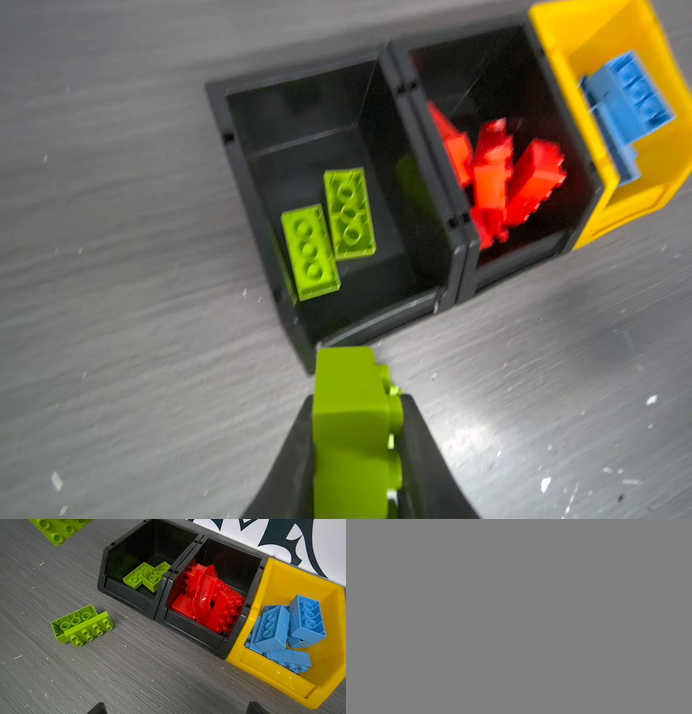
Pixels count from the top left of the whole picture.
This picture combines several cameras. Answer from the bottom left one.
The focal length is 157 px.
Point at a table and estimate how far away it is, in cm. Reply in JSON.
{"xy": [158, 684], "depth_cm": 22.6}
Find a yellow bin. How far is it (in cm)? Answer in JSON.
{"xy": [279, 675], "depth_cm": 19.8}
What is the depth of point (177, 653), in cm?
25.2
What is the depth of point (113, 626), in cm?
26.6
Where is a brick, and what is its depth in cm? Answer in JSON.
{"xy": [61, 525], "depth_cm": 15.4}
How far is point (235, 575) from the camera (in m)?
0.316
